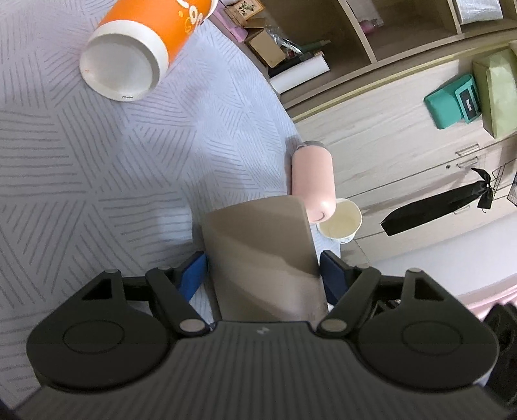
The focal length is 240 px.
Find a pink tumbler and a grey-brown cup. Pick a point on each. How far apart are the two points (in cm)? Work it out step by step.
Pink tumbler: pixel (313, 177), depth ≈ 31.4 cm
Grey-brown cup: pixel (261, 255), depth ≈ 12.6 cm
Offset across the image ≈ 9.0 cm
Depth offset = 31.4 - 12.6 = 18.8 cm
Distance = √(offset across the image² + depth offset²) = √(9.0² + 18.8²) = 20.8 cm
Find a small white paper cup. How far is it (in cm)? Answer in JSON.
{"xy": [342, 223], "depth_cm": 37.5}
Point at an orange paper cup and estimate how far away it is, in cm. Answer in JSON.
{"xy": [135, 48], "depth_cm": 10.3}
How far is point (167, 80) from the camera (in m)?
0.19
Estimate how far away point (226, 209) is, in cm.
13.5
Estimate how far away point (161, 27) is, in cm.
10.8
